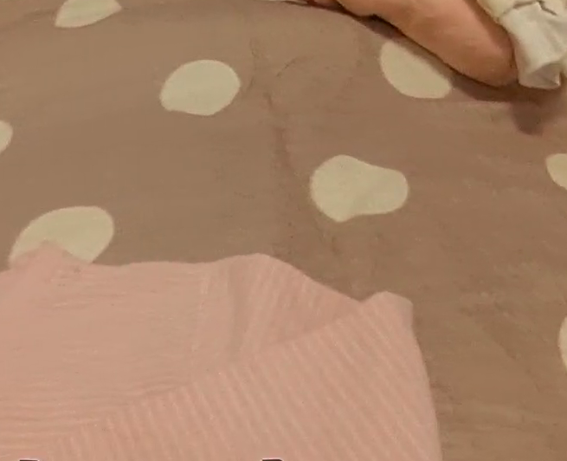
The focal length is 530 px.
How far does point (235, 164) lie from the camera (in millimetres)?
374

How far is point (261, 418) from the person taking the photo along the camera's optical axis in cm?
19.4

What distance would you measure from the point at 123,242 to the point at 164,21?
28.2 cm

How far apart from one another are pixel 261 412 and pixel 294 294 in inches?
2.83

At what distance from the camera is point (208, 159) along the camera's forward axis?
0.380m

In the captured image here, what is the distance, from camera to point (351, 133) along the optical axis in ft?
1.329

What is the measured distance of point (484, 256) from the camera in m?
0.304

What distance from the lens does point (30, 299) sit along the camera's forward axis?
264 mm

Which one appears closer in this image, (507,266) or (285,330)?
(285,330)

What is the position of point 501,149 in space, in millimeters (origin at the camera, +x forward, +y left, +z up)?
(405, -177, 71)

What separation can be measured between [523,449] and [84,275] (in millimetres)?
241

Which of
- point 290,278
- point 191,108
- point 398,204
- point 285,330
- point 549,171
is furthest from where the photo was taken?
point 191,108

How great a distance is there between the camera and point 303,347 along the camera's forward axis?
22.0cm

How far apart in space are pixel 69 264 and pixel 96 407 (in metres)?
0.107

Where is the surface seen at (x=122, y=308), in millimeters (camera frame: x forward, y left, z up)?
(258, 81, -38)

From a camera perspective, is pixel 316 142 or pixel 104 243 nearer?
pixel 104 243

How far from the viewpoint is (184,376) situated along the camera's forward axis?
0.727 feet

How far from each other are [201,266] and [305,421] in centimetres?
11.6

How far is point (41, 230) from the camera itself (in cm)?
32.4

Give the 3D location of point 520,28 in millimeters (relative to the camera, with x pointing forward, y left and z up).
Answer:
(384, -198, 169)

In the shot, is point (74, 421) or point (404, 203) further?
point (404, 203)

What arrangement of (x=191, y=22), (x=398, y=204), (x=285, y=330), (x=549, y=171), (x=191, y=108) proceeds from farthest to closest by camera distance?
(x=191, y=22) > (x=191, y=108) > (x=549, y=171) > (x=398, y=204) > (x=285, y=330)

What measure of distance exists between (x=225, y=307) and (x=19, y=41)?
40.0 cm
